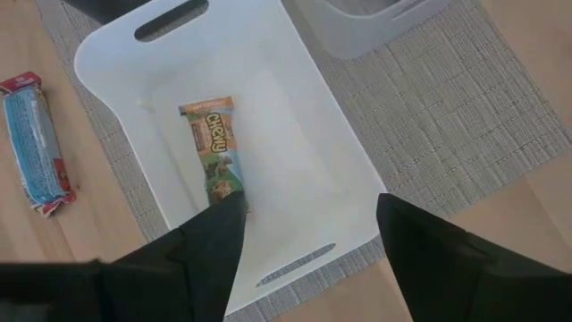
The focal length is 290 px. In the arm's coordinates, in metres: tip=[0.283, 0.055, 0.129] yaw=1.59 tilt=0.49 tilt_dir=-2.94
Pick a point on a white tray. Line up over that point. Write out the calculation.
White tray: pixel (233, 54)
Going straight down, the gripper lands at: (313, 202)
Gap right in the image ≈ -0.069 m
Gap up in the image ≈ 0.132 m
Image right, in the arm's axes = (cos(yaw), sin(yaw)) = (cos(1.59), sin(1.59)) = (-0.019, 1.000)
Image up, in the arm's axes = (-sin(yaw), cos(yaw)) = (-1.000, -0.019)
Move = gap right × image right + gap up × image up = -0.069 × (-0.019, 1.000) + 0.132 × (-1.000, -0.019) = (-0.131, -0.072) m
Goal = tip + move = (0.283, 0.055) + (-0.131, -0.072) = (0.152, -0.017) m
Length of the move = √((-0.131)² + (-0.072)²) = 0.149 m
Lined up before moving (within 0.02 m)? 0.149 ≥ 0.02, so no
